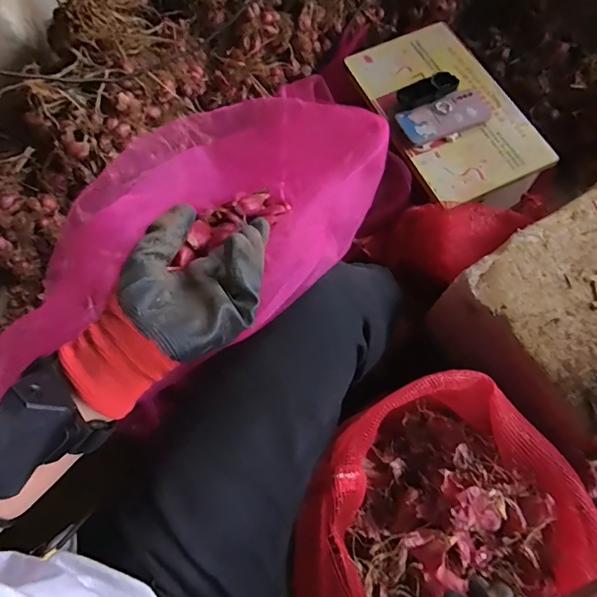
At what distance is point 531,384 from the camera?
0.58 metres

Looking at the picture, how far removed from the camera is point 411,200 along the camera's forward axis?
2.645 feet

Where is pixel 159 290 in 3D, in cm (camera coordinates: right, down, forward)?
(-9.8, -0.6, 31.8)

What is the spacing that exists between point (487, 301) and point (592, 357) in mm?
135

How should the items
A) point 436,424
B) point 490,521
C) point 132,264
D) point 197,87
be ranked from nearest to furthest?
point 132,264
point 490,521
point 436,424
point 197,87

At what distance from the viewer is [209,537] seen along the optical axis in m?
0.38

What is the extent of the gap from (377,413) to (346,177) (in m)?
0.24

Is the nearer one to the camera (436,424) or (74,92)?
(436,424)

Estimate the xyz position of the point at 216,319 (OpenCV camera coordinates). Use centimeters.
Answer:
(-5.8, 1.5, 31.7)

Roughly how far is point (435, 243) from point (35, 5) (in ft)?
3.36

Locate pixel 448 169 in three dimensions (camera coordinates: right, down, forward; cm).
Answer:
(27.2, -23.4, 81.3)

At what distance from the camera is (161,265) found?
33.1cm

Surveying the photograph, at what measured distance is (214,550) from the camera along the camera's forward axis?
0.38m

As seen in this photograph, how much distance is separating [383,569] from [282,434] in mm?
204

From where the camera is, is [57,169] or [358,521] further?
[57,169]

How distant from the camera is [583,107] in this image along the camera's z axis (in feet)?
3.04

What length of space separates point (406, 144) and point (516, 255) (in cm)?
33.9

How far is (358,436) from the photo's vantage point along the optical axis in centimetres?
46.4

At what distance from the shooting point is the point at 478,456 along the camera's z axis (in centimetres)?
52.0

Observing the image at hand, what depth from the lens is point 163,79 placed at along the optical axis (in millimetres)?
874

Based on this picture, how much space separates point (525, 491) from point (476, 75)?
30.20 inches

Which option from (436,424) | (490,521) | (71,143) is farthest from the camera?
(71,143)

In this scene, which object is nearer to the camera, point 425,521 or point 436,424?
point 425,521
